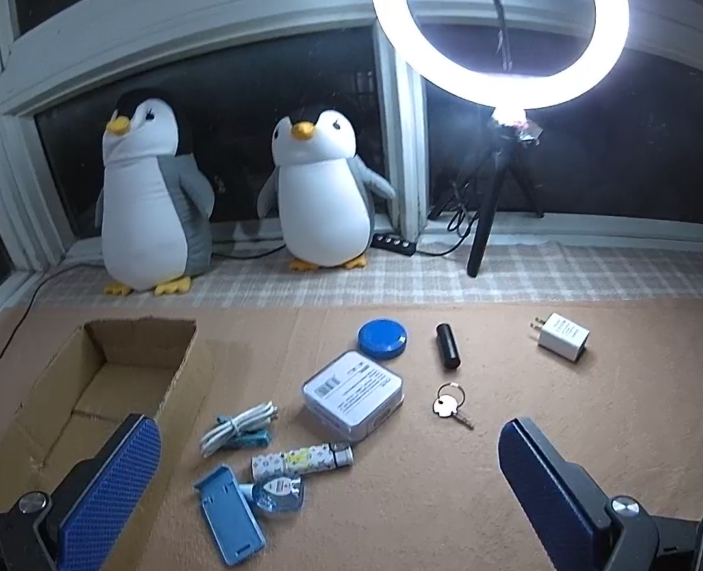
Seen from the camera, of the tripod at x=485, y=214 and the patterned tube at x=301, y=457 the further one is the tripod.
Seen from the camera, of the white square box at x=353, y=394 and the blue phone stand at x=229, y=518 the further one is the white square box.
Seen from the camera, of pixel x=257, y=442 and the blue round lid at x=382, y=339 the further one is the blue round lid at x=382, y=339.
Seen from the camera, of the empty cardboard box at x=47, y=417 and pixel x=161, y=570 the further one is the empty cardboard box at x=47, y=417.
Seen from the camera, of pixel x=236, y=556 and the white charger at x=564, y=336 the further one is the white charger at x=564, y=336.
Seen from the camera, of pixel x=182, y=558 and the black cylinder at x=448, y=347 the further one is the black cylinder at x=448, y=347.
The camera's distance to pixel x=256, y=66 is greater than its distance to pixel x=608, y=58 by 0.207 m.
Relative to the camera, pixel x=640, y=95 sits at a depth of 0.448 m.
